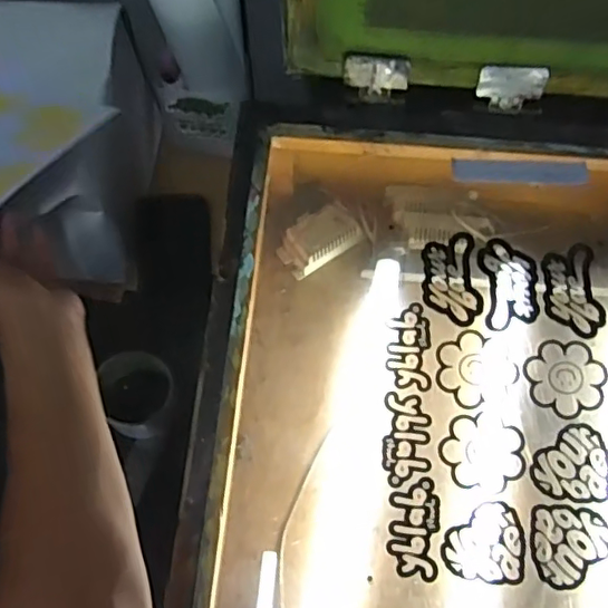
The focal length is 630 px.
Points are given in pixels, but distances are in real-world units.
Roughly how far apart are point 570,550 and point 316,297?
37.3 cm

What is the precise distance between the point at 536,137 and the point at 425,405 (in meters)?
0.30

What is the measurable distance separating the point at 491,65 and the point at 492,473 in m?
0.36

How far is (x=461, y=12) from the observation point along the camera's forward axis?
568mm

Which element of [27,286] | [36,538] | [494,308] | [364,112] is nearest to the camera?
[36,538]

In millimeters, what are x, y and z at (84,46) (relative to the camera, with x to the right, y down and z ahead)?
(-217, -246, 692)

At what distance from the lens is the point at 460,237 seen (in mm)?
591

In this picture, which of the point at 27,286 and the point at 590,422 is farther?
the point at 590,422

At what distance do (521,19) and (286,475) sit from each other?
45.9cm

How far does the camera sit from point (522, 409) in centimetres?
51.5

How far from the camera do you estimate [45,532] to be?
33.9cm

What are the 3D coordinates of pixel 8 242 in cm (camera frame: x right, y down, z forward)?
(-24.4, -4.4, 55.1)

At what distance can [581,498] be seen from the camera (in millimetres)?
484

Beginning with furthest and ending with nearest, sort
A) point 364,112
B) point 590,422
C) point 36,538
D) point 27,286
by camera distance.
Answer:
point 364,112 → point 590,422 → point 27,286 → point 36,538

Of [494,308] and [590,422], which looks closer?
[590,422]

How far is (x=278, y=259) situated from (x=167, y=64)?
0.23m

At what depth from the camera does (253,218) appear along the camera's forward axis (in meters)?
0.61

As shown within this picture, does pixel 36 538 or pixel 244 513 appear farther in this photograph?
pixel 244 513

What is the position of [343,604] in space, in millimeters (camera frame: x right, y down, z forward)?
(38, 288, 562)

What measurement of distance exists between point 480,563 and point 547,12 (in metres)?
0.45

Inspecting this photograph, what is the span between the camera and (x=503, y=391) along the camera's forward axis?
52.7 centimetres

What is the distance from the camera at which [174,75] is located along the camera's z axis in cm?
73.5

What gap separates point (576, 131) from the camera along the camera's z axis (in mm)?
641
